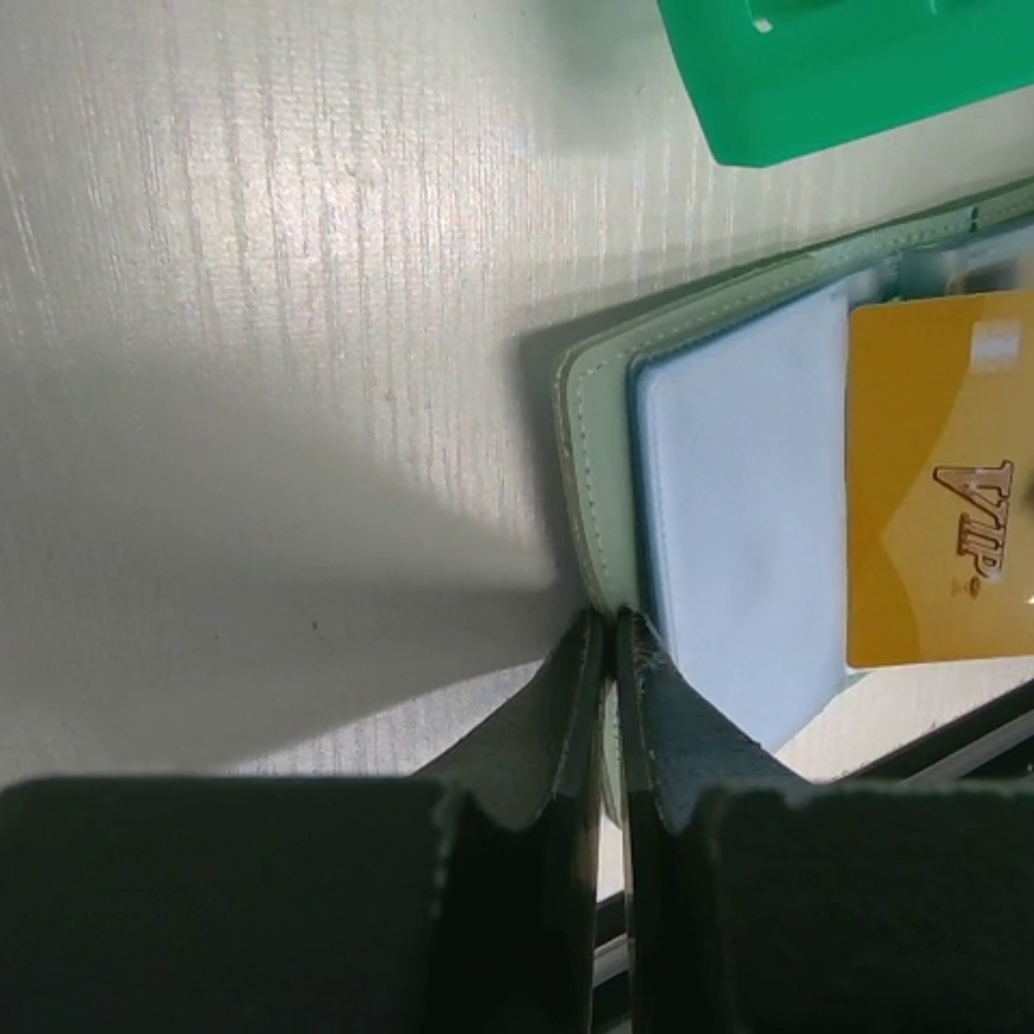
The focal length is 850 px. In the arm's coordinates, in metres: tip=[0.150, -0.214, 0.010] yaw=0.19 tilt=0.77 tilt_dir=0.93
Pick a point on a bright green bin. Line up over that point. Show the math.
Bright green bin: at (789, 76)
Spot straight below the gripper: (600, 620)
Gap right in the image ≈ 0.002 m
Gap up in the image ≈ 0.084 m
Image right, in the arm's axes = (cos(yaw), sin(yaw)) = (cos(0.19), sin(0.19)) = (0.982, 0.189)
Image up, in the arm's axes = (-sin(yaw), cos(yaw)) = (-0.189, 0.982)
Move = gap right × image right + gap up × image up = 0.002 × (0.982, 0.189) + 0.084 × (-0.189, 0.982) = (-0.014, 0.083) m
Target = tip + move = (0.150, -0.214) + (-0.014, 0.083) = (0.136, -0.131) m
Distance to move = √((-0.014)² + 0.083²) = 0.084 m
Already lined up (within 0.02 m)? 0.084 ≥ 0.02, so no
